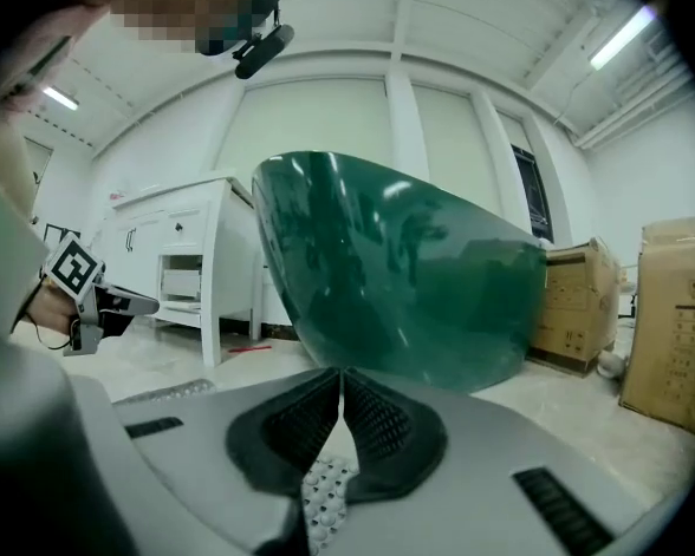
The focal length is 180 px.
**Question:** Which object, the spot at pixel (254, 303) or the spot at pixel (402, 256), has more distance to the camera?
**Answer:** The spot at pixel (254, 303)

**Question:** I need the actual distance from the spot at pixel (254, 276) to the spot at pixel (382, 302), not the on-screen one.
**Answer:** 34.2 inches

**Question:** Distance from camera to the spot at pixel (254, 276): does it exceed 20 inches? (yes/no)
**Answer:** Yes

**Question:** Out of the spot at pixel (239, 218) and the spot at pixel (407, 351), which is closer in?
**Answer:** The spot at pixel (407, 351)

